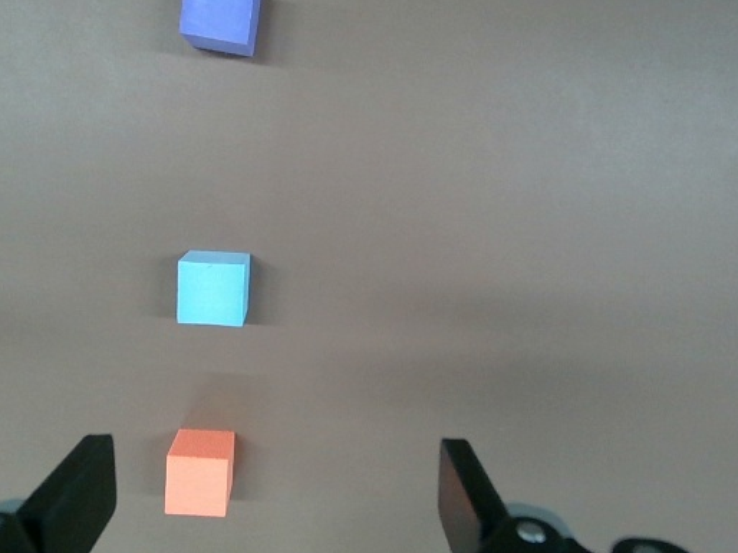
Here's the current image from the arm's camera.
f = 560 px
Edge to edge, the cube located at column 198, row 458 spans 6.4 cm.
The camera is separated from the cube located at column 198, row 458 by 54.8 cm.
